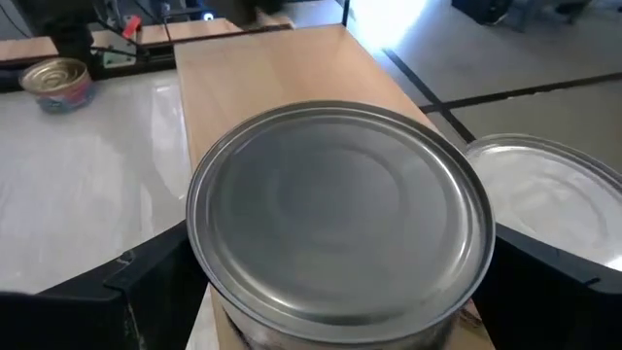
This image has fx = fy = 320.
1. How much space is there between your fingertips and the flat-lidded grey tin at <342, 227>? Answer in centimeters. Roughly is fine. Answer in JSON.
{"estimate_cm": 2}
